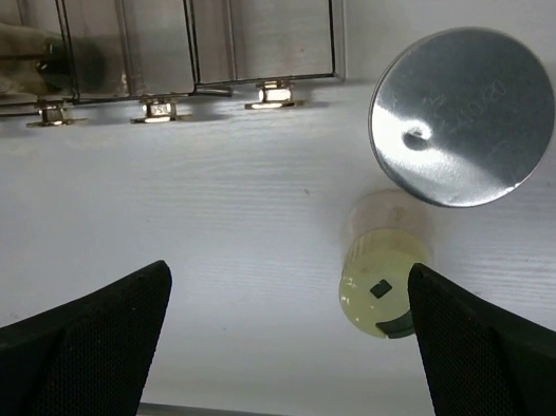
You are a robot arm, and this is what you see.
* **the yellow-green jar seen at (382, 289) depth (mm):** 192
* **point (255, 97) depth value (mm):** 295
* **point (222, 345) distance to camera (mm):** 349
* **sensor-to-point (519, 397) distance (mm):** 68
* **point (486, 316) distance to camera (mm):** 91
